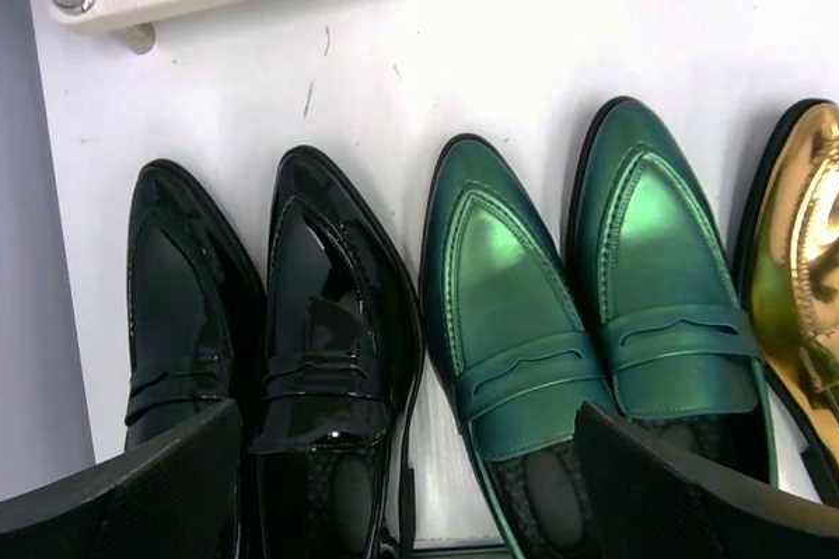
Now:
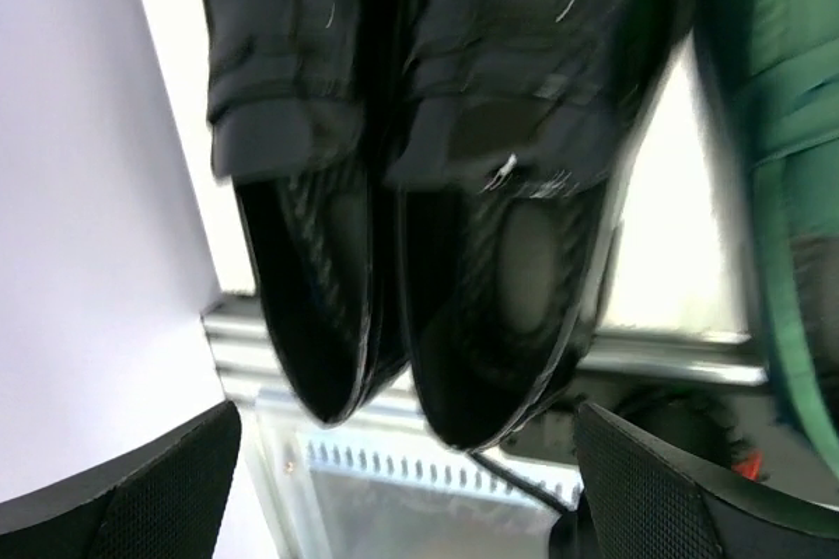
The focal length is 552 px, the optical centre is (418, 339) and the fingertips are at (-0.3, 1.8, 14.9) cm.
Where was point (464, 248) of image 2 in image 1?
[308, 494]
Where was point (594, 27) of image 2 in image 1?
[369, 357]
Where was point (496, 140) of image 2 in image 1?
[320, 420]
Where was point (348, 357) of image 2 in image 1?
out of view
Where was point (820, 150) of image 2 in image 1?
[488, 415]
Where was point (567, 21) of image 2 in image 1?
[356, 355]
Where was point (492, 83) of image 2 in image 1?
[315, 388]
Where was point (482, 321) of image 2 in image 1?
[326, 546]
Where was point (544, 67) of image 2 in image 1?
[345, 379]
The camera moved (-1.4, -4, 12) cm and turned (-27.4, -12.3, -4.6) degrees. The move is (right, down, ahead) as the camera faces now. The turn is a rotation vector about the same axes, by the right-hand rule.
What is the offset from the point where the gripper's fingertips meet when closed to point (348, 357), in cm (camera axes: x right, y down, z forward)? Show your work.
In image 1: out of view, so can't triangulate
Depth ≈ 28.2 cm
Right of the camera = (x − centre x) × depth ÷ focal length = (348 − 418) × 28.2 ÷ 552 = -3.6 cm
Down from the camera = (y − centre y) × depth ÷ focal length = (357 − 339) × 28.2 ÷ 552 = 0.9 cm
Offset = (right, down, depth) − fingertips = (-3.6, 0.9, 28.2) − (-0.3, 1.8, 14.9) = (-3.3, -0.9, 13.3) cm
Would the fingertips close on that exact spot? no
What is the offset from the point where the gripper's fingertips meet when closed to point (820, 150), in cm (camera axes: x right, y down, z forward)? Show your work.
In image 1: (488, 415)
Lens distortion: small
Corrected for the turn = (488, 415) rotated by (27.4, 12.3, 4.6) degrees = (627, 150)
Shift in x = 627 − 820 = -193 px
Pixels from centre = 627 − 418 = 209 px
Depth = (focal length × move right − pixels from centre × move ahead) ÷ shift = (552 × (-1.4) − 209 × 12) ÷ (-193) = (-772.8 − 2508) ÷ (-193) = -3280.8 ÷ (-193) = 17.0 cm
Right of the camera ≈ 12.6 cm
Down from the camera ≈ -5.9 cm
Offset = (right, down, depth) − fingertips = (12.6, -5.9, 17.0) − (-0.3, 1.8, 14.9) = (12.9, -7.7, 2.1) cm
Would the fingertips close on that exact spot? no
